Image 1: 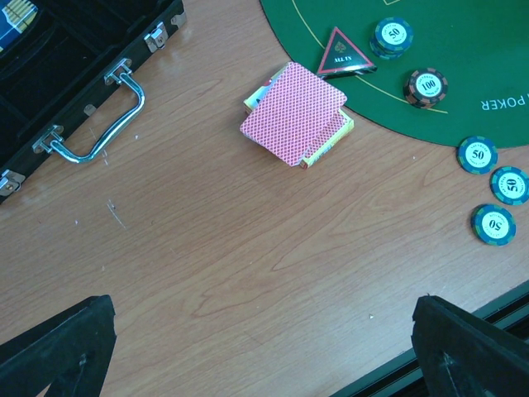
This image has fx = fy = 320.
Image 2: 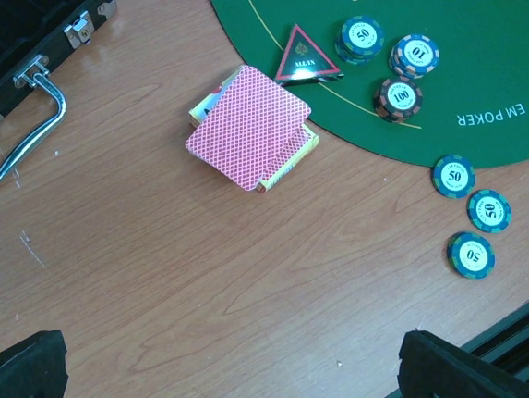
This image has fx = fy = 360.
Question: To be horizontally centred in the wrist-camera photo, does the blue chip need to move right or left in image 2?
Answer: Left

